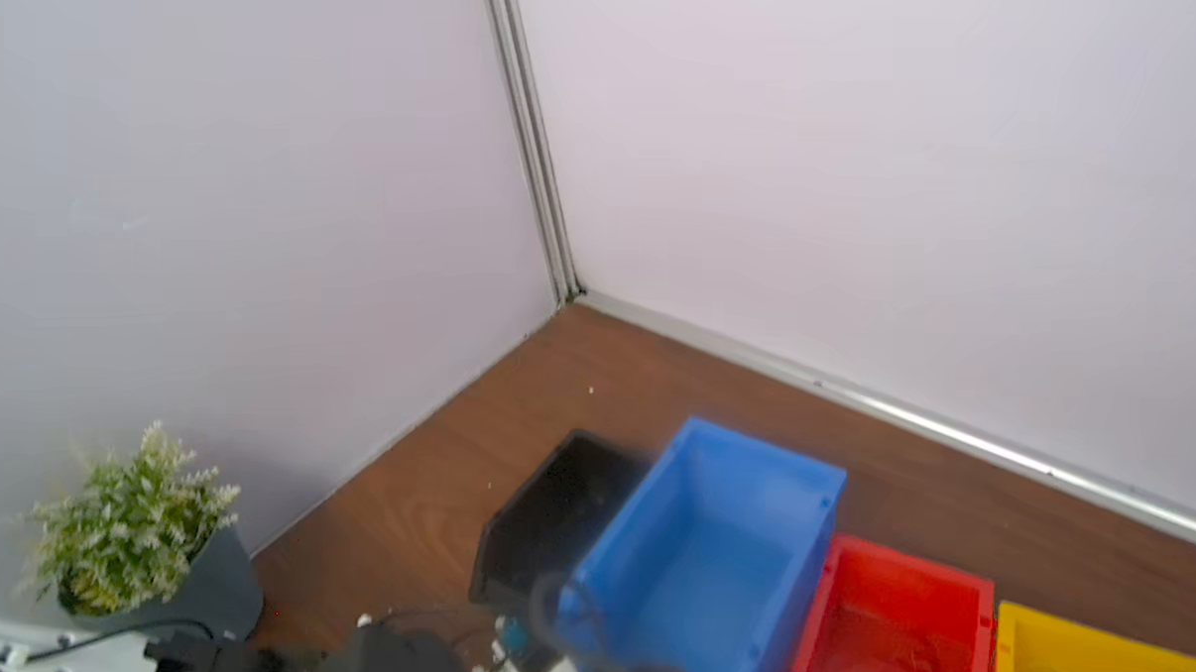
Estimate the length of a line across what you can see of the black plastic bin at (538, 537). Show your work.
Actual size ≈ 19.5 cm
Edge pixels: (478, 603), (620, 448)
Apparent size = √((620 - 478)² + (603 - 448)²) = 210 px
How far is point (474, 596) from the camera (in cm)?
61.6
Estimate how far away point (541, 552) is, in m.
0.687
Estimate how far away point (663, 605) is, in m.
0.625
